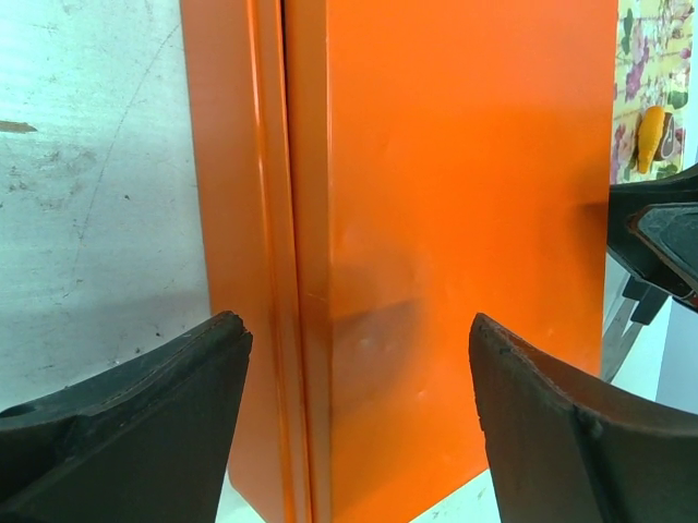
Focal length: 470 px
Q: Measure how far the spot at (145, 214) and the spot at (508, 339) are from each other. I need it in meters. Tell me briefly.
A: Going straight from the spot at (145, 214) to the spot at (508, 339) covers 0.132 meters.
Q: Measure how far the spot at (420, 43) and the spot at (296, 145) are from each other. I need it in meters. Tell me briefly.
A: Going straight from the spot at (420, 43) to the spot at (296, 145) covers 0.053 meters.
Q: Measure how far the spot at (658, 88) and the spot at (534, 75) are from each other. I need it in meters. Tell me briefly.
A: Going straight from the spot at (658, 88) to the spot at (534, 75) covers 0.363 meters.
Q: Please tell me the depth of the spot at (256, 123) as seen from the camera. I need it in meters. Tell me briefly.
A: The estimated depth of the spot at (256, 123) from the camera is 0.142 meters.
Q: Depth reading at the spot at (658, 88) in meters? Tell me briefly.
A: The depth of the spot at (658, 88) is 0.456 meters.
